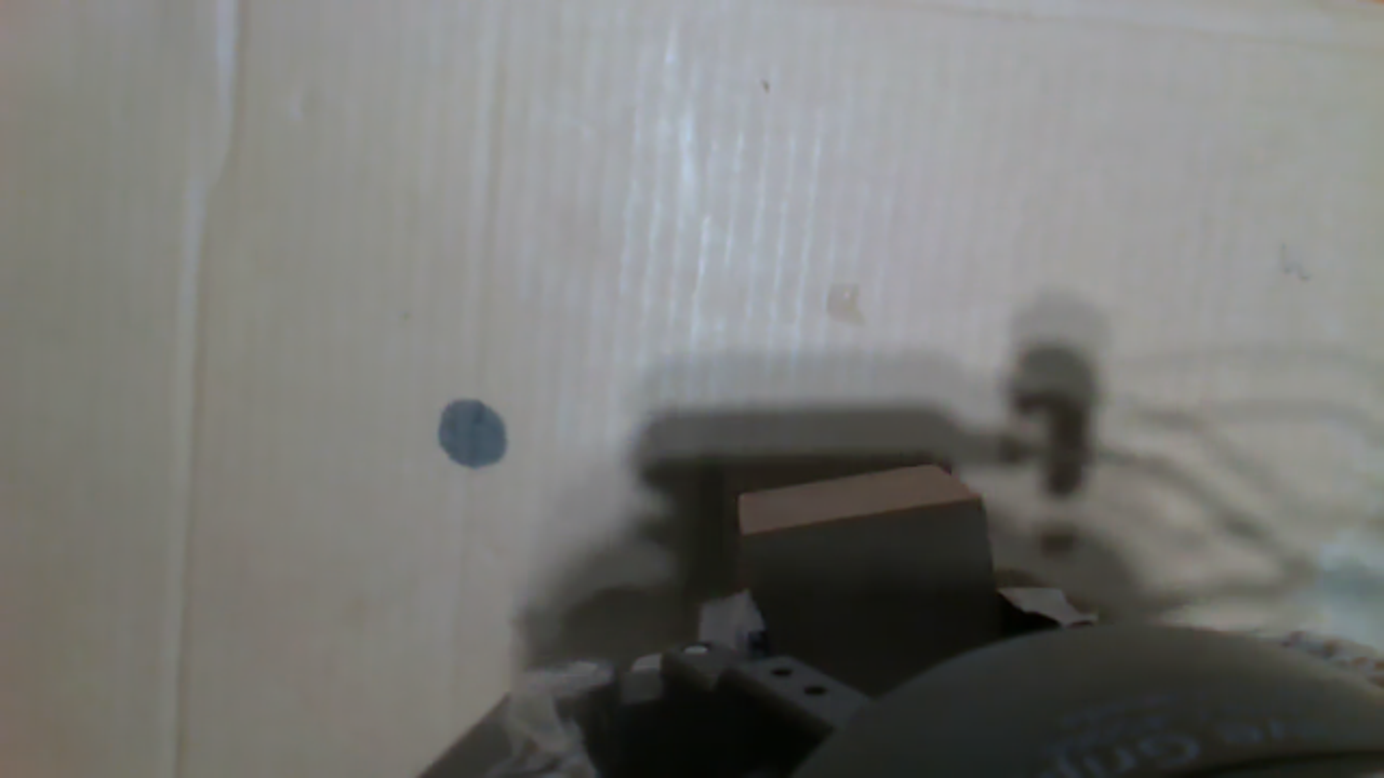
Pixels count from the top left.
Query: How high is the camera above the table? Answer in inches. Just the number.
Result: 12.0
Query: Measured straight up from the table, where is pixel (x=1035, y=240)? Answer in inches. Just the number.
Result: 0.0
